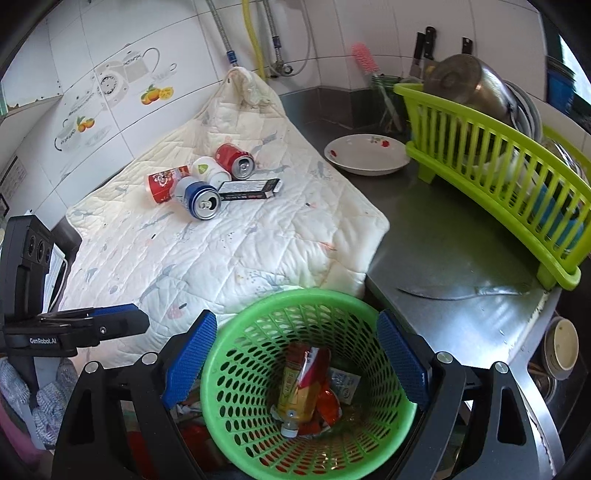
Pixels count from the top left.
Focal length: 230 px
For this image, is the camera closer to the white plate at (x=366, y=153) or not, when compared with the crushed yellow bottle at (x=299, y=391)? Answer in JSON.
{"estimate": false}
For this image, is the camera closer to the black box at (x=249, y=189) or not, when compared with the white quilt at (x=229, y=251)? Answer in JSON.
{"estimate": false}
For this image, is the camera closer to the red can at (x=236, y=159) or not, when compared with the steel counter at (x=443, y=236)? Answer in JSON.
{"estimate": false}
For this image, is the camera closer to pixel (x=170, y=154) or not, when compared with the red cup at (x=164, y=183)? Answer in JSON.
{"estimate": false}
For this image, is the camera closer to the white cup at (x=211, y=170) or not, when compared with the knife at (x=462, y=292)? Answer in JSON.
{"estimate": false}
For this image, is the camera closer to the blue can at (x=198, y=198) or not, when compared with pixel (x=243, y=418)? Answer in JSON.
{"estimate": false}
